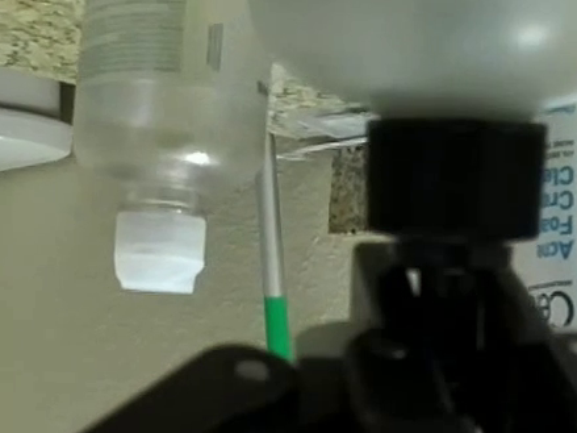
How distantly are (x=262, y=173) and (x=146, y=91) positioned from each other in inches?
22.08

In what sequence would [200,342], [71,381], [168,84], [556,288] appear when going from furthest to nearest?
[71,381] > [200,342] > [556,288] > [168,84]

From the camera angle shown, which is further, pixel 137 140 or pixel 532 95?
pixel 137 140

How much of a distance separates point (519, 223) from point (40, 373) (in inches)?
46.32

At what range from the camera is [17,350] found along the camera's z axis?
51.17 inches

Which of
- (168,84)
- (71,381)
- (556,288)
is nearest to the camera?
(168,84)

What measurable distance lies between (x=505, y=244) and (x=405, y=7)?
1.64 inches

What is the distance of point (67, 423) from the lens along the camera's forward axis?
1181mm

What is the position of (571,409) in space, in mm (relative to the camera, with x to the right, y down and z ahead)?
(34, 23, 117)

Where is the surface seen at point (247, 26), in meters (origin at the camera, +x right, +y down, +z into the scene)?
(-0.012, -0.055, 0.281)

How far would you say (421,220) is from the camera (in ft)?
0.465

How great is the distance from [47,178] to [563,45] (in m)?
1.204

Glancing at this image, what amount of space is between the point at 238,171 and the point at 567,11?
16.8cm

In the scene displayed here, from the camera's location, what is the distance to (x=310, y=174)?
86.7 centimetres

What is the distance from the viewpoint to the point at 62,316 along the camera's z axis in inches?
47.89

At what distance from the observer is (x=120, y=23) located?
0.272 metres

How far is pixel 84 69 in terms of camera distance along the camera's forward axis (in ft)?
0.918

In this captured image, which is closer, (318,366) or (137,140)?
(318,366)

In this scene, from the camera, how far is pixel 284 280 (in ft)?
2.730

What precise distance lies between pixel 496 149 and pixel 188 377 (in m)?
0.056

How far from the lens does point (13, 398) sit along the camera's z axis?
4.271ft

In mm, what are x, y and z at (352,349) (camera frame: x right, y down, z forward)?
(8, 18, 129)
